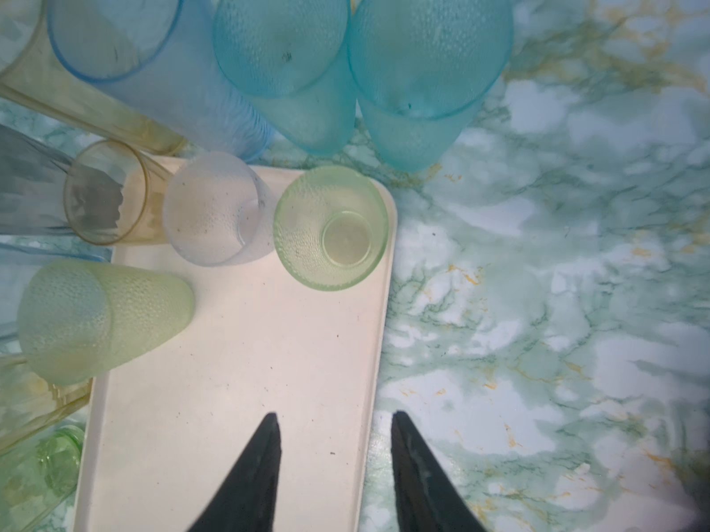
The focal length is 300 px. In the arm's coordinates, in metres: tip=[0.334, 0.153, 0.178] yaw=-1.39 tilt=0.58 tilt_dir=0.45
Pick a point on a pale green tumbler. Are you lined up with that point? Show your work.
Pale green tumbler: pixel (95, 316)
Where the gripper would land: (362, 338)
Offset right in the image ≈ -0.166 m
Offset up in the image ≈ 0.023 m
Image right, in the arm's axes = (cos(yaw), sin(yaw)) = (cos(-1.39), sin(-1.39)) = (0.180, -0.984)
Image up, in the arm's axes = (-sin(yaw), cos(yaw)) = (0.984, 0.180)
Move = offset right × image right + offset up × image up = -0.166 × (0.180, -0.984) + 0.023 × (0.984, 0.180) = (-0.007, 0.167) m
New position = tip + move = (0.334, 0.153) + (-0.007, 0.167) = (0.327, 0.320) m
Length of the move = √((-0.007)² + 0.167²) = 0.167 m
Lined up (within 0.02 m)? 0.167 ≥ 0.02, so no
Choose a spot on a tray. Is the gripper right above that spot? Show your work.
Tray: pixel (279, 346)
Where the gripper would land: (362, 338)
Offset right in the image ≈ -0.075 m
Offset up in the image ≈ -0.009 m
Image right, in the arm's axes = (cos(yaw), sin(yaw)) = (cos(-1.39), sin(-1.39)) = (0.180, -0.984)
Image up, in the arm's axes = (-sin(yaw), cos(yaw)) = (0.984, 0.180)
Move = offset right × image right + offset up × image up = -0.075 × (0.180, -0.984) + (-0.009) × (0.984, 0.180) = (-0.022, 0.072) m
New position = tip + move = (0.334, 0.153) + (-0.022, 0.072) = (0.312, 0.225) m
Length of the move = √((-0.022)² + 0.072²) = 0.075 m
Lined up (within 0.02 m)? 0.075 ≥ 0.02, so no
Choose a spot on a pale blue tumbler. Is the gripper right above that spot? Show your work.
Pale blue tumbler: pixel (430, 50)
Where the gripper would land: (362, 338)
Offset right in the image ≈ 0.041 m
Offset up in the image ≈ 0.150 m
Image right, in the arm's axes = (cos(yaw), sin(yaw)) = (cos(-1.39), sin(-1.39)) = (0.180, -0.984)
Image up, in the arm's axes = (-sin(yaw), cos(yaw)) = (0.984, 0.180)
Move = offset right × image right + offset up × image up = 0.041 × (0.180, -0.984) + 0.150 × (0.984, 0.180) = (0.155, -0.013) m
New position = tip + move = (0.334, 0.153) + (0.155, -0.013) = (0.489, 0.140) m
Length of the move = √(0.155² + (-0.013)²) = 0.156 m
Lined up (within 0.02 m)? 0.156 ≥ 0.02, so no
